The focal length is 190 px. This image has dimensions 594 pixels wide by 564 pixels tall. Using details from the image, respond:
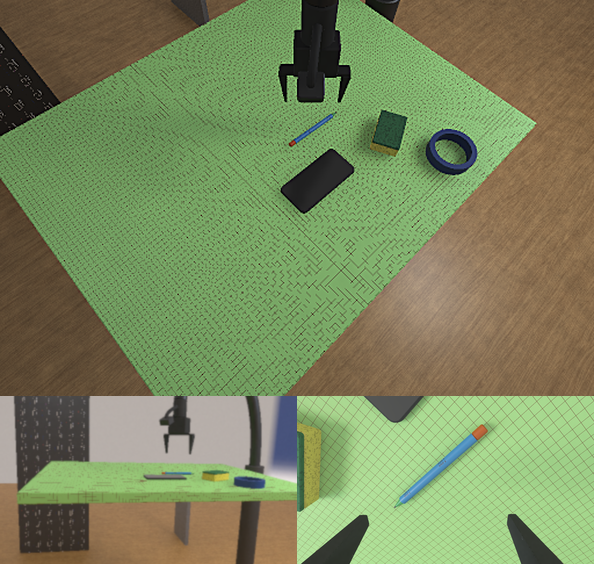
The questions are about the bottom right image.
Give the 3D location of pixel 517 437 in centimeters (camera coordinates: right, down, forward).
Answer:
(7.2, -4.3, 18.5)

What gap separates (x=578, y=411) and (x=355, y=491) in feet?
0.811

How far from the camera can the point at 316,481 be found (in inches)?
8.26

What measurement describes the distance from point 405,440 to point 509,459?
110 mm

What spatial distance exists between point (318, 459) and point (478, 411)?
0.176 metres

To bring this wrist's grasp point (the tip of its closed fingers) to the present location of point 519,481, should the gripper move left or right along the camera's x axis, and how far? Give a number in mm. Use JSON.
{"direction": "right", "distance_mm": 87}

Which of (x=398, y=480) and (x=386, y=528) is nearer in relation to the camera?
(x=398, y=480)

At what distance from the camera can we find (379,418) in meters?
0.186

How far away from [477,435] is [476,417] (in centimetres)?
1.8

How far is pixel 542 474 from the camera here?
0.651ft

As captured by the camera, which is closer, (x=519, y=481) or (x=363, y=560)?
(x=519, y=481)

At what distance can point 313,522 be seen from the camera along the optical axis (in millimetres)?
242

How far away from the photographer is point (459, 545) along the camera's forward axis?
242 mm

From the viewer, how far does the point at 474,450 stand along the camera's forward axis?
193mm

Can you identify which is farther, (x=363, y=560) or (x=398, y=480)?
(x=363, y=560)

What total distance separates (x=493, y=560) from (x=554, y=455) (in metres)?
0.154

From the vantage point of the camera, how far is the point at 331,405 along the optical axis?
0.605 feet

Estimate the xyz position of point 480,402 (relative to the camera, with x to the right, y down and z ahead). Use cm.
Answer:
(3.3, -7.3, 17.5)

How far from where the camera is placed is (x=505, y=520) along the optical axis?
223 millimetres

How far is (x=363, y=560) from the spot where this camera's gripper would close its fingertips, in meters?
0.191

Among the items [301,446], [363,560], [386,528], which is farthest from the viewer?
[363,560]

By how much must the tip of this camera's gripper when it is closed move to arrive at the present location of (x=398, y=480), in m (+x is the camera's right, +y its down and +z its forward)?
(-0.048, -0.027, 0.080)

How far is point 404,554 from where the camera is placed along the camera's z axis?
254 mm

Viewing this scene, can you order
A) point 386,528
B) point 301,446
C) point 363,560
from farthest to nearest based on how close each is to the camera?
point 363,560, point 386,528, point 301,446

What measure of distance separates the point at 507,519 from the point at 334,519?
0.216 metres

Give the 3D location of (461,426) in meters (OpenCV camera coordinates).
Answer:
(0.016, -0.053, 0.185)

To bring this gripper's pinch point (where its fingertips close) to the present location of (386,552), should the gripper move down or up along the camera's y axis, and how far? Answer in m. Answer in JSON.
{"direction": "down", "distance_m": 0.070}
